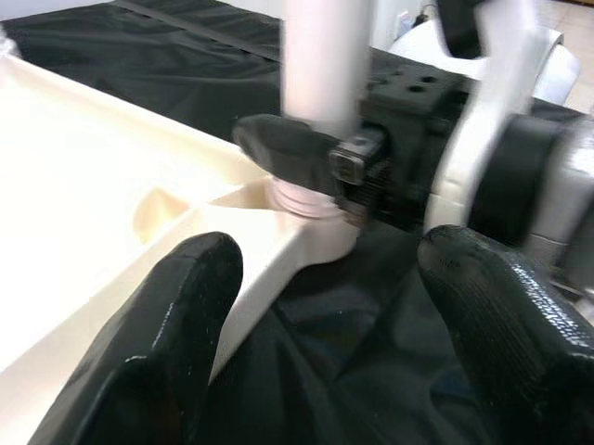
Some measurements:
Q1. Estimate, in the real 3D scene, the distance from point (x=389, y=94) to point (x=313, y=224). Report lengths in m.
A1. 0.071 meters

Q2. What distance separates point (x=363, y=34) from point (x=338, y=267), in m?
A2. 0.105 meters

Q3. What distance is point (x=313, y=224) from the camera at, in m?
A3. 0.178 meters

Q4. What's the camera depth reading for point (x=158, y=18), in m?
A4. 0.444 meters

Q5. How far is point (x=389, y=94) from where the picture was taken, in m?
A5. 0.129 meters

